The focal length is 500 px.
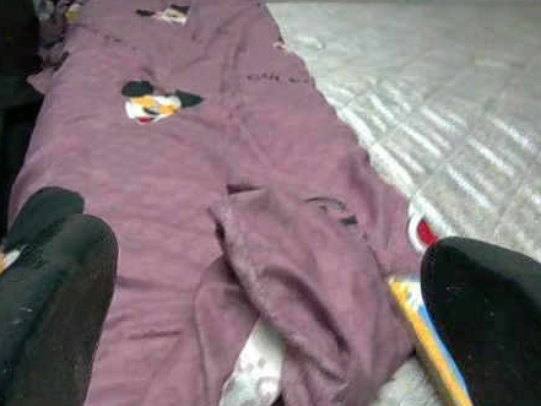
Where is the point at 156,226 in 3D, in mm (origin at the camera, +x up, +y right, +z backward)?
(-22, -109, -466)

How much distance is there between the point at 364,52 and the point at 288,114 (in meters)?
0.436

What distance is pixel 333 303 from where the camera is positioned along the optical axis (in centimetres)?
30.3

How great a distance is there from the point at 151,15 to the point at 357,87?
0.503 meters

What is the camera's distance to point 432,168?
642mm

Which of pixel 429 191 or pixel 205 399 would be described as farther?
pixel 429 191

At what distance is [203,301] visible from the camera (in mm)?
317

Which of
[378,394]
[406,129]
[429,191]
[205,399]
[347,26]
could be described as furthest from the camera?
[347,26]

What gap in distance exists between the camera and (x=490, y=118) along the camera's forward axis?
794 millimetres

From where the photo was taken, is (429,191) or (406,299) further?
(429,191)

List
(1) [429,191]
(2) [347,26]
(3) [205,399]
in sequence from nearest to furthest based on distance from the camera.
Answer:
(3) [205,399]
(1) [429,191]
(2) [347,26]

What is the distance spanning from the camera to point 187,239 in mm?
456

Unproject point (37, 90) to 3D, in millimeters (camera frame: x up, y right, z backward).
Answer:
(245, -507, -1057)

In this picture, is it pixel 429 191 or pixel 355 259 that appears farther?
pixel 429 191

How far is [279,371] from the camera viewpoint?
0.940 feet

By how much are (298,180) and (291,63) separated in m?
0.391

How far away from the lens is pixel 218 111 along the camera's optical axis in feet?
2.312

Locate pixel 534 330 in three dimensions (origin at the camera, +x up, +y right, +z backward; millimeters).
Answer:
(-18, 36, -69)

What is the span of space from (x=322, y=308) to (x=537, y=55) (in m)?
1.050

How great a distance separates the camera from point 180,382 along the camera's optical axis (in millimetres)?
274

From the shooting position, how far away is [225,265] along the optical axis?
0.332 meters

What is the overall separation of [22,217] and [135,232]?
0.468ft

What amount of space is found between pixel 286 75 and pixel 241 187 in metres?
0.498
